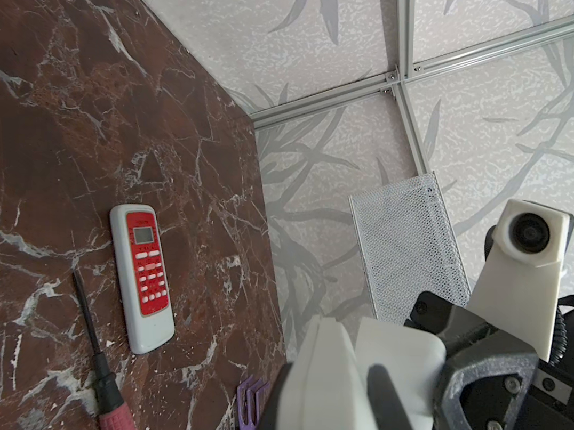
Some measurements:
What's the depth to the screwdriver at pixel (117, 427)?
32.3 cm

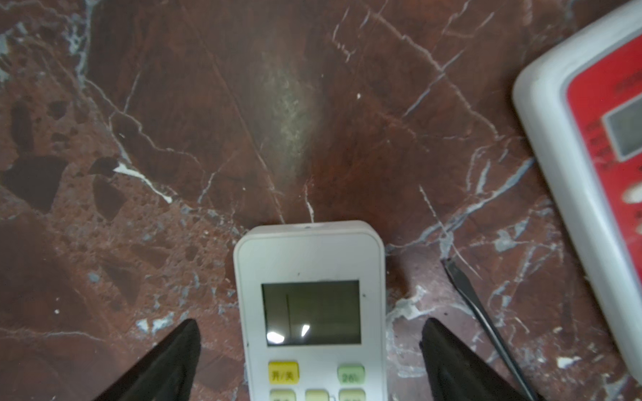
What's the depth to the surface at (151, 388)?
6.4 cm

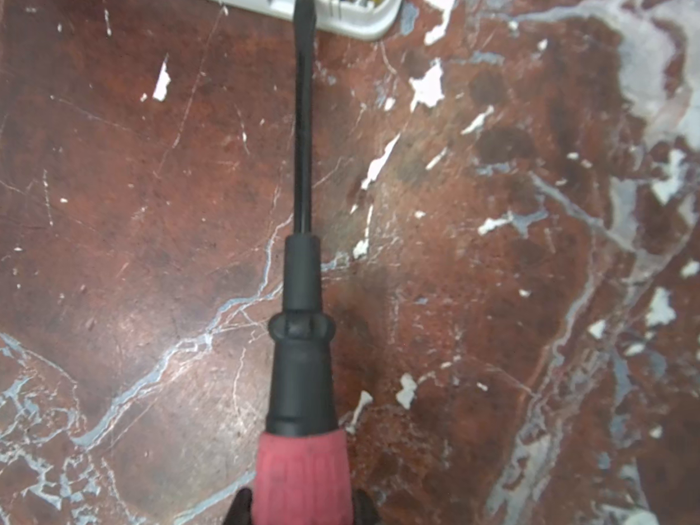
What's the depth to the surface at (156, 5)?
12.2 cm

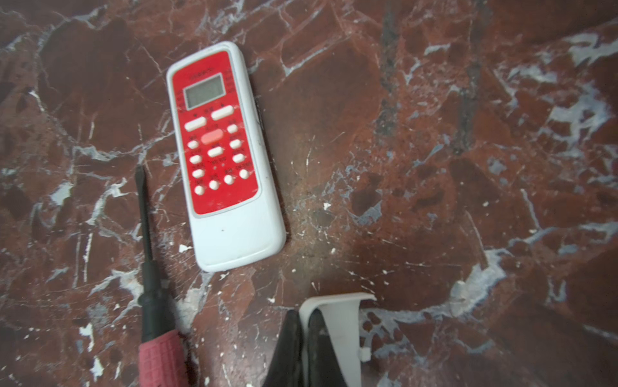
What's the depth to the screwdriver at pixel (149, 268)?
13.8 cm

